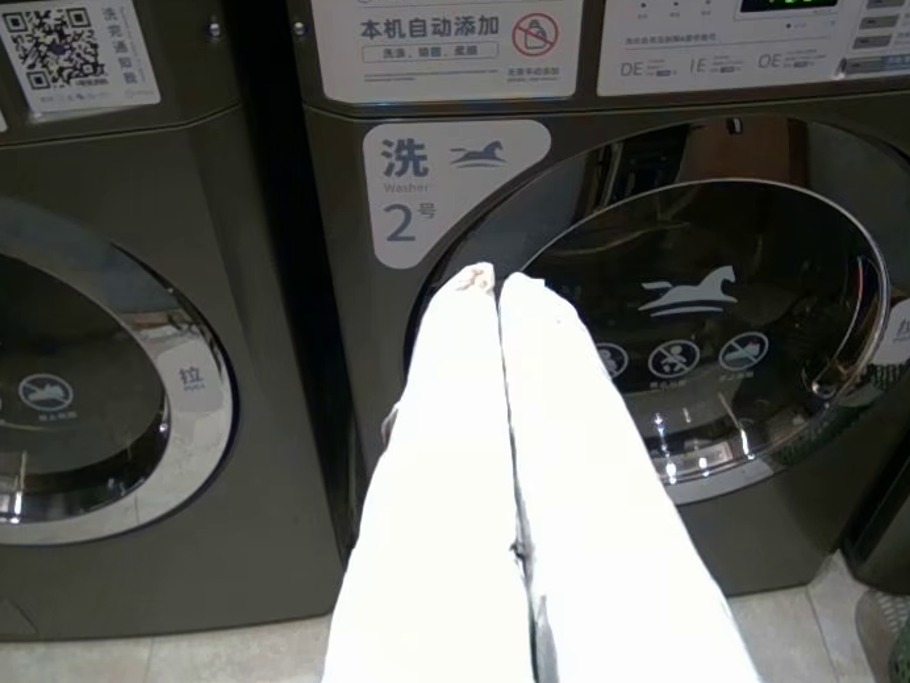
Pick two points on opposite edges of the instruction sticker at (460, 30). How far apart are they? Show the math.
Physical size ≈ 19.3 cm
Endpoints: (316, 34), (579, 28)
Size in the image = √((579 - 316)² + (34 - 28)²) = 263 px
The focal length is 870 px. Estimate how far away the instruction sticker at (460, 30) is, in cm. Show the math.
Depth = focal length · physical size / size in the image = 870 · 19.3 / 263 = 63.8 cm
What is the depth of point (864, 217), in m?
0.79
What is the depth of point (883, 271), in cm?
84.3
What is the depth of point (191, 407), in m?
0.95
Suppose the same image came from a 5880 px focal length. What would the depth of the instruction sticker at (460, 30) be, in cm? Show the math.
Depth = focal length · physical size / size in the image = 5880 · 19.3 / 263 = 431.5 cm
